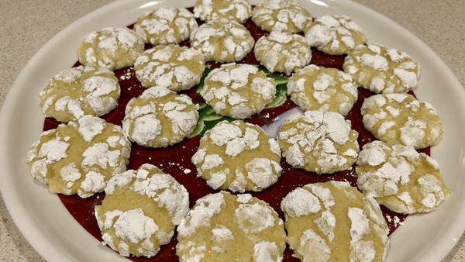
Q: I need the width of the crinkle cookie at (79, 156). (Unit: cm)
A: From the image, the width of the crinkle cookie at (79, 156) is estimated at 6.0 cm.
